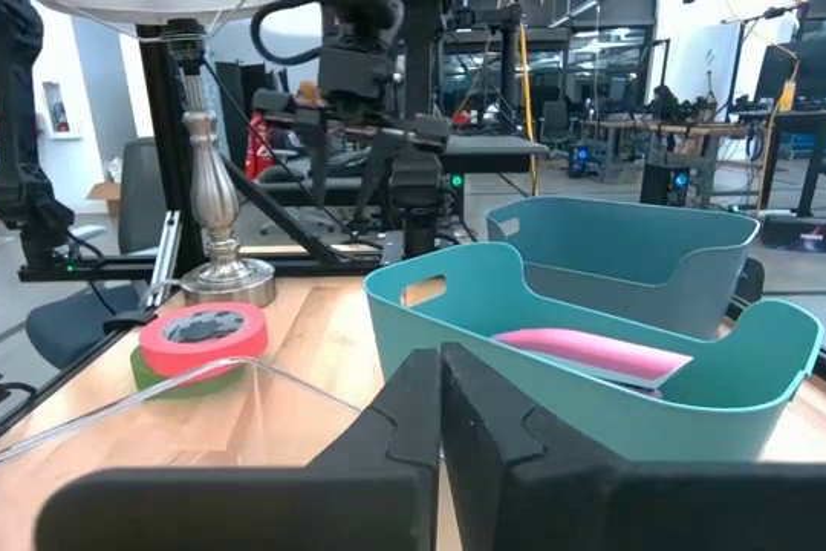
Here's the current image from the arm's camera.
- If I put my fingers on the left side of the green tape roll, from the camera's view, are they between the green tape roll and the pink stapler?
- No
- If the picture were rotated 90 degrees clockwise, would the pink stapler appear below or above the green tape roll?
- Below
